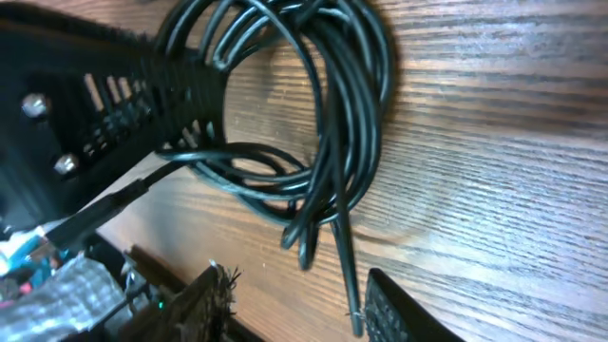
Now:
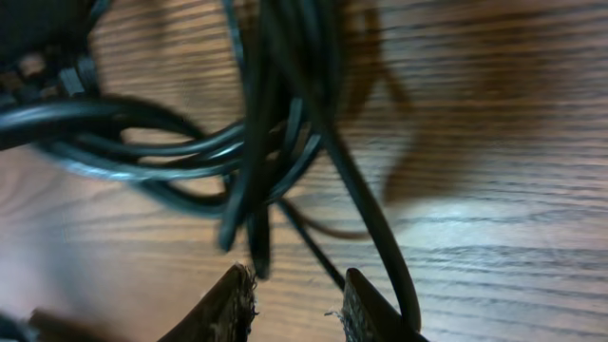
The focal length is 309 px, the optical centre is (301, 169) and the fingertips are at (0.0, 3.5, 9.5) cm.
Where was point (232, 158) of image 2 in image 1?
[298, 192]
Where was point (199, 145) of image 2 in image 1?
[279, 178]
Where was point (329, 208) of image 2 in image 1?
[367, 227]
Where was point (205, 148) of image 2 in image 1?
[283, 181]
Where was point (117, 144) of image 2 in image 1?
[230, 169]
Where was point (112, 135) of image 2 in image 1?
[228, 162]
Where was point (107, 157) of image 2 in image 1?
[225, 176]
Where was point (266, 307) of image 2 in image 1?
[310, 285]
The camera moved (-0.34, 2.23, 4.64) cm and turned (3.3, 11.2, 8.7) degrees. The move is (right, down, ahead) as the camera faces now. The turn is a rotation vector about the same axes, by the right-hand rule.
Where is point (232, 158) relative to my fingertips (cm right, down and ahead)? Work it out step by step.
Same point in image 1: (298, 192)
Lens distortion: small
With the camera's turn undone = (298, 192) rotated by (-3.3, -11.2, -8.7) degrees = (242, 215)
Disparity in y = 215 - 158 = 57 px
Pixels from centre = 215 - 169 = 46 px
Depth = (focal length * move down - pixels from centre * move ahead) / disparity = (309 * 2.23 - 46 * 4.64) / 57 = (689.07 - 213.44) / 57 = 475.63 / 57 = 8.3 cm
Right of the camera = (x - centre x) * depth / focal length = (232 - 301) * 8.3 / 309 = -1.9 cm
Down from the camera = (y - centre y) * depth / focal length = (158 - 169) * 8.3 / 309 = -0.3 cm
Offset = (right, down, depth) - fingertips = (-1.9, -0.3, 8.3) - (0.0, 3.5, 9.5) = (-1.9, -3.8, -1.2) cm
If I closed now, would that point be between the fingertips? no
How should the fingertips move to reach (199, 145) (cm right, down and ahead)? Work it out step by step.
Same point in image 1: (279, 178)
Lens distortion: small
With the camera's turn undone = (279, 178) rotated by (-3.3, -11.2, -8.7) degrees = (220, 205)
Disparity in y = 205 - 145 = 60 px
Pixels from centre = 205 - 169 = 36 px
Depth = (focal length * move down - pixels from centre * move ahead) / disparity = (309 * 2.23 - 36 * 4.64) / 60 = (689.07 - 167.04) / 60 = 522.03 / 60 = 8.7 cm
Right of the camera = (x - centre x) * depth / focal length = (199 - 301) * 8.7 / 309 = -2.9 cm
Down from the camera = (y - centre y) * depth / focal length = (145 - 169) * 8.7 / 309 = -0.7 cm
Offset = (right, down, depth) - fingertips = (-2.9, -0.7, 8.7) - (0.0, 3.5, 9.5) = (-2.9, -4.2, -0.8) cm
If I closed now, would that point be between the fingertips? no
